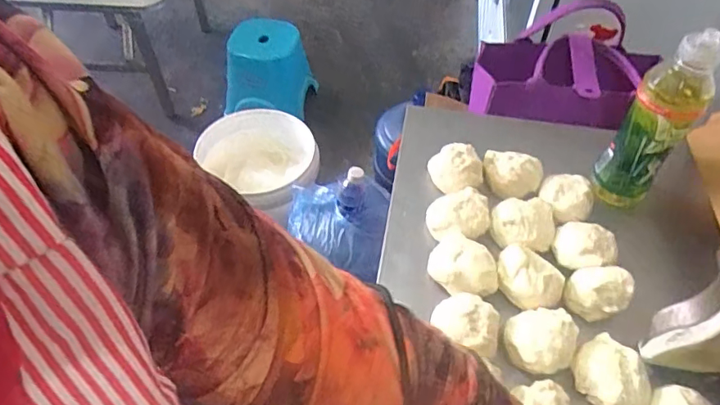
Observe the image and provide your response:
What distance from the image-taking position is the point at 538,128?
2.500 feet

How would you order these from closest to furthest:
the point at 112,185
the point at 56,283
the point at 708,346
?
the point at 56,283
the point at 112,185
the point at 708,346

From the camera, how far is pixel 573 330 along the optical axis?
1.704 ft

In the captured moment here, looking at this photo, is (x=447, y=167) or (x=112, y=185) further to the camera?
(x=447, y=167)

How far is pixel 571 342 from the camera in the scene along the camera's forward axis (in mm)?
509

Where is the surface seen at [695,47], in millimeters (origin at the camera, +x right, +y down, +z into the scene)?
(337, -156, 517)

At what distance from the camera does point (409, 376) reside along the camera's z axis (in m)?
0.309

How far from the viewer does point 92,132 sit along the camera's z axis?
17.8 cm

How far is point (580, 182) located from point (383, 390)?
1.435 ft

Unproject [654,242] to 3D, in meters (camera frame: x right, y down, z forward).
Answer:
(0.400, 0.055, 0.699)

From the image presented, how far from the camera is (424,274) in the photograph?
0.587 metres

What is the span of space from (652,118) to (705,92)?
0.174 feet

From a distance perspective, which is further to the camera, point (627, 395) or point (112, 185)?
point (627, 395)

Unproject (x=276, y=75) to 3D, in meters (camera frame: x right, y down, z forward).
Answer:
(-0.274, -0.416, 1.681)

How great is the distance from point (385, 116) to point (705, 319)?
103.8 centimetres

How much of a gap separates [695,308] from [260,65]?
4.787 feet

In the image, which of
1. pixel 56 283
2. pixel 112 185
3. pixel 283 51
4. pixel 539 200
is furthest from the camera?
pixel 283 51

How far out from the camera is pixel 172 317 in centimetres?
21.0

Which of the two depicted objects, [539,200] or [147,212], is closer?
[147,212]

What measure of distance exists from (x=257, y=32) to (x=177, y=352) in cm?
169.3

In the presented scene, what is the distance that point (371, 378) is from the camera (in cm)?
29.1

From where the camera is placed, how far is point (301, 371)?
0.261m
